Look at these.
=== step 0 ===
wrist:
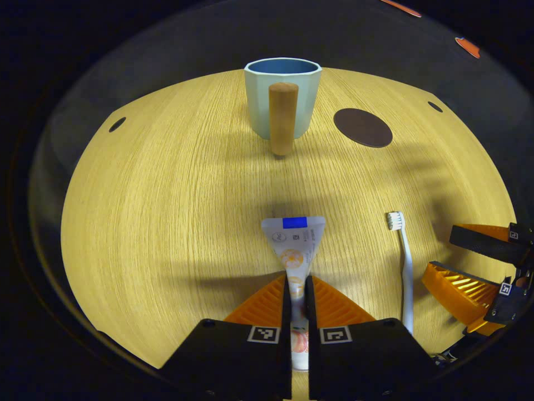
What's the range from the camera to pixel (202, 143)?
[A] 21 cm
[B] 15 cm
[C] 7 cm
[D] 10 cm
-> A
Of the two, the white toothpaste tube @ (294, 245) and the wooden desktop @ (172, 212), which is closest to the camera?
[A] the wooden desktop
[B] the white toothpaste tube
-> B
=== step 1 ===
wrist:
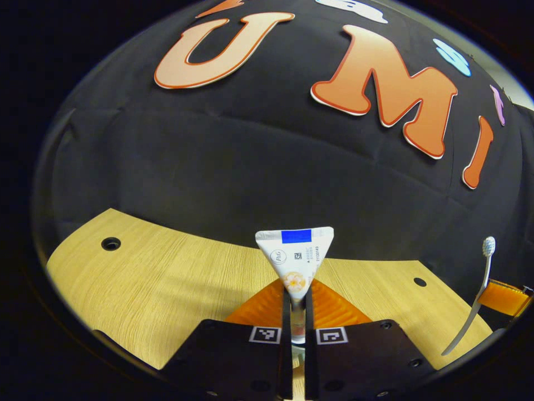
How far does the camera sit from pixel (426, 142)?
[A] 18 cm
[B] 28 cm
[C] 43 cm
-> B
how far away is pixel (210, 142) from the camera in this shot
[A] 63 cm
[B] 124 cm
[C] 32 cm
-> C
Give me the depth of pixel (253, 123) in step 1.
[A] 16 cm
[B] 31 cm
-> B
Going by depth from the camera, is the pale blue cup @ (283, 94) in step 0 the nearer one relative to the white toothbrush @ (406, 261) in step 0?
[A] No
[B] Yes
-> B
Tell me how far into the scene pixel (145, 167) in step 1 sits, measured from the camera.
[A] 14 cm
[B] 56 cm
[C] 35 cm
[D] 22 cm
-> C
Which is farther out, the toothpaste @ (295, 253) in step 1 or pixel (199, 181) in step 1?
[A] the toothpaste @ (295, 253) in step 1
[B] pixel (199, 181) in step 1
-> B
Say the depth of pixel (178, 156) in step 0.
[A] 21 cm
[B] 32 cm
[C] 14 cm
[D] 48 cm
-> A
